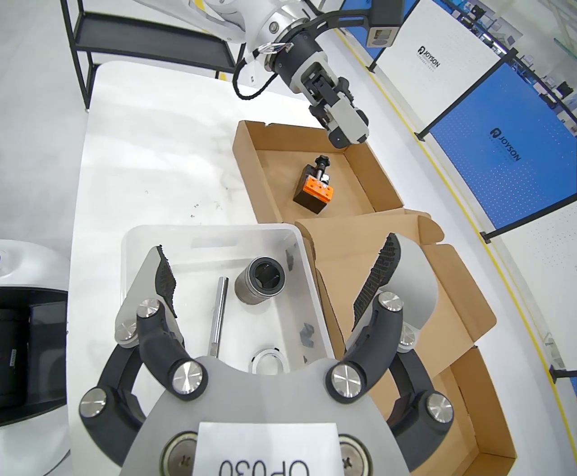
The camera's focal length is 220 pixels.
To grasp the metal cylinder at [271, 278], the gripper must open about 2 inches.
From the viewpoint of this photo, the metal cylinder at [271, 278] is 11 inches away.
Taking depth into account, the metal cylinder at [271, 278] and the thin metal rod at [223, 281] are 3 inches apart.
